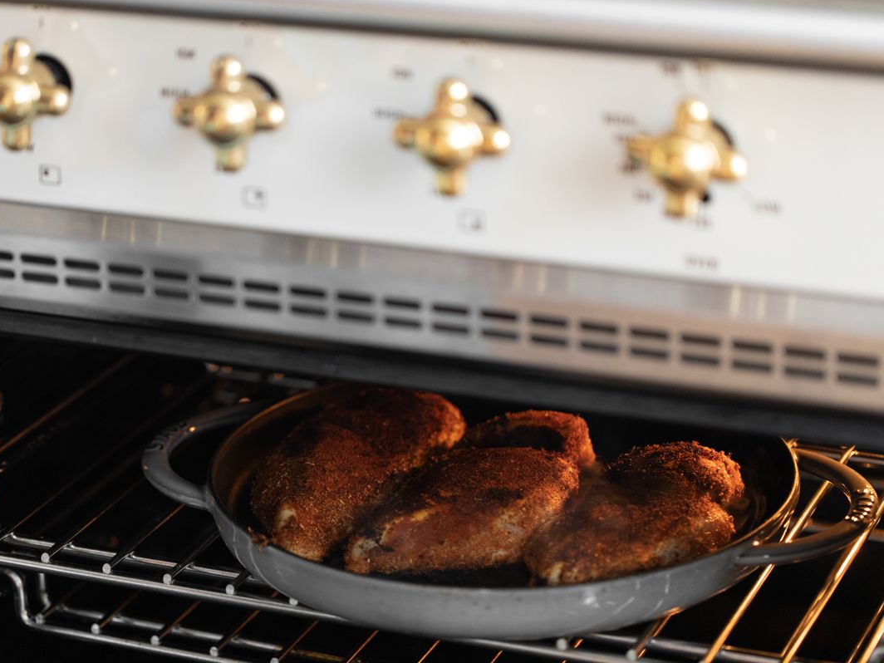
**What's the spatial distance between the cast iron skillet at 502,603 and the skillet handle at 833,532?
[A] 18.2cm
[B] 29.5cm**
A

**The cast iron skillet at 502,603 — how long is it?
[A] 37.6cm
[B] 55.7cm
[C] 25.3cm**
A

